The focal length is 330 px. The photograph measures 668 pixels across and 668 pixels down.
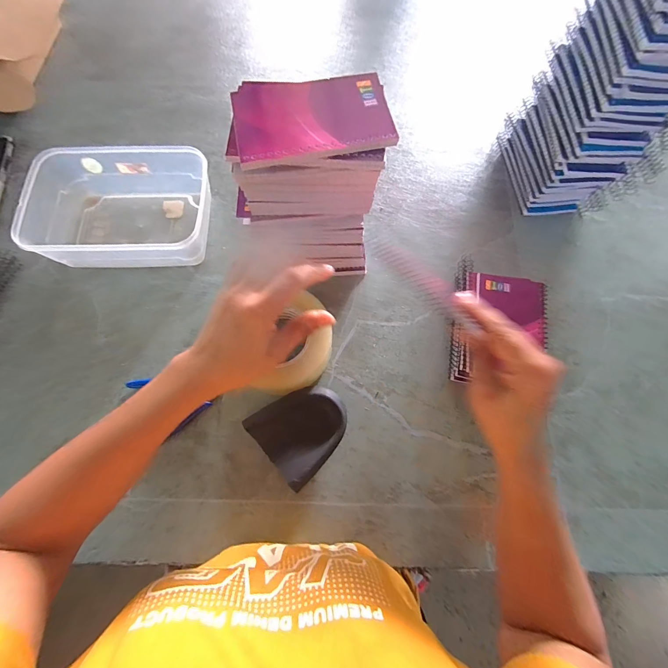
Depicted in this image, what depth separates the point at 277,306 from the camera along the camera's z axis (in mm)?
247

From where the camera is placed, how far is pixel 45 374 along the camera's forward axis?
44.1 cm

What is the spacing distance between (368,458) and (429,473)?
76 mm

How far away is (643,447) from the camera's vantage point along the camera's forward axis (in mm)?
416

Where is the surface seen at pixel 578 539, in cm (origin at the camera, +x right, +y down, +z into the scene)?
(28.4, 23.8, 38.7)

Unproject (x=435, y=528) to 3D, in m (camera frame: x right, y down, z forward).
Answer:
(0.119, 0.228, 0.391)

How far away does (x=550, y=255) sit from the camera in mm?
494

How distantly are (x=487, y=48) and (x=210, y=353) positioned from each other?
1.265 meters

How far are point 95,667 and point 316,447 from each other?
0.234 m

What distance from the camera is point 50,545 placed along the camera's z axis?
25.3 centimetres

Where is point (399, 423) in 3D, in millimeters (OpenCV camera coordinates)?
(82, 112, 417)

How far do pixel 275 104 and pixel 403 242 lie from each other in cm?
27.0

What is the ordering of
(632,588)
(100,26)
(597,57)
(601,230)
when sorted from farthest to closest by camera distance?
(632,588)
(100,26)
(601,230)
(597,57)

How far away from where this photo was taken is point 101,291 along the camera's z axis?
481 millimetres

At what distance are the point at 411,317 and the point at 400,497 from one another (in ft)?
0.744

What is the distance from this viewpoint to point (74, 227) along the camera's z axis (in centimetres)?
50.0

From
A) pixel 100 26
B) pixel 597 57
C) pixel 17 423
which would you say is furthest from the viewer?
pixel 100 26

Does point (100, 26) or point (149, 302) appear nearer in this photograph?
point (149, 302)

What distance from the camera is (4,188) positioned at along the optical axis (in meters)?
0.528

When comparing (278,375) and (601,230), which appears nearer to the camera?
(278,375)

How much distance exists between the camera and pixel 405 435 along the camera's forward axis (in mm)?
413

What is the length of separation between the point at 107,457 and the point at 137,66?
0.717m
